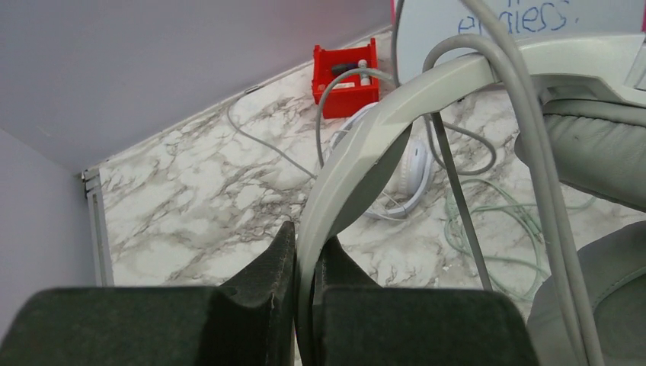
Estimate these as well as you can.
[request] how far away is the surface at (62, 107) from the camera in this shot
(in inches) Answer in a sentence.
[reply] Seen from the camera, the surface at (62, 107) lies at a depth of 23.7 inches.
[request] What's the depth of the surface at (442, 173) in this frame (inches)? Answer in a sentence.
[reply] Relative to the camera, the surface at (442, 173) sits at a depth of 22.2 inches.
[request] How far is the surface at (398, 246) from me, looking through this camera (inches)? Answer in a sentence.
[reply] The surface at (398, 246) appears at a camera distance of 20.1 inches.
[request] What's the front-to-back distance from the surface at (294, 260) to the surface at (311, 29), relative to the camera (inches)? Answer in a sentence.
[reply] The depth gap between the surface at (294, 260) and the farther surface at (311, 29) is 24.2 inches.
[request] Tell me the distance from the camera to the surface at (228, 162). (in inches) Answer in a sentence.
[reply] The surface at (228, 162) has a depth from the camera of 25.5 inches.
[request] dist the surface at (62, 107) to the surface at (228, 162) (inches)? Answer in a sentence.
[reply] A straight line from the surface at (62, 107) to the surface at (228, 162) would be 12.4 inches long.
[request] What is the direct line distance between the surface at (442, 173) and the surface at (45, 212) (inches)? Answer in a sentence.
[reply] The direct distance between the surface at (442, 173) and the surface at (45, 212) works out to 27.4 inches.
[request] From the camera's point of view, is the surface at (45, 212) more than 50 inches away? Write 1 for yes and 0 for no.
[reply] 0
